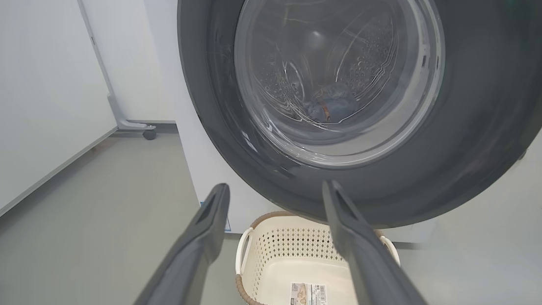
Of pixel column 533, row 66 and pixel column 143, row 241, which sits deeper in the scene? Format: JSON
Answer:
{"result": "pixel column 143, row 241"}
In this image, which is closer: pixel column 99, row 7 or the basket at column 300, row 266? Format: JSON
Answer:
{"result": "basket at column 300, row 266"}
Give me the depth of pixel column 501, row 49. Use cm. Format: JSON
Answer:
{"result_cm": 22.2}
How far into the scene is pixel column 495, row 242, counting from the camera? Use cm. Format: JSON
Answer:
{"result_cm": 62.0}
